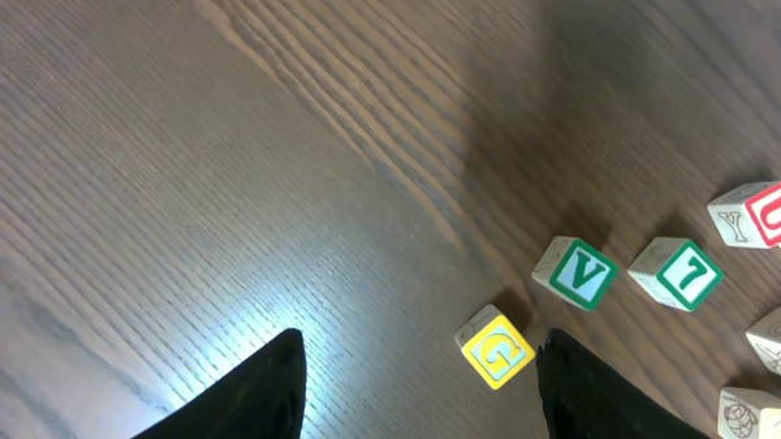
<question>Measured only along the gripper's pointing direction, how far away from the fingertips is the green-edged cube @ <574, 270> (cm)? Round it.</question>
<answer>12cm</answer>
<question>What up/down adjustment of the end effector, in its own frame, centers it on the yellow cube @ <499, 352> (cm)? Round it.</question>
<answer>Down: 10cm</answer>
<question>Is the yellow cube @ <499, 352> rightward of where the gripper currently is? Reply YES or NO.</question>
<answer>YES</answer>
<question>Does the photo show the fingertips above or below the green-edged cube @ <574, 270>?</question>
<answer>Below</answer>
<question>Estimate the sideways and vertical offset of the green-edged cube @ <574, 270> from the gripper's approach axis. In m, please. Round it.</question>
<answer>Right: 0.08m, then down: 0.06m</answer>
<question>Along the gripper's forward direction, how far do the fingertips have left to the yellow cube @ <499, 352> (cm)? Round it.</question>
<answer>10cm</answer>
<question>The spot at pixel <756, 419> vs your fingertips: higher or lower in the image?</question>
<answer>Lower</answer>
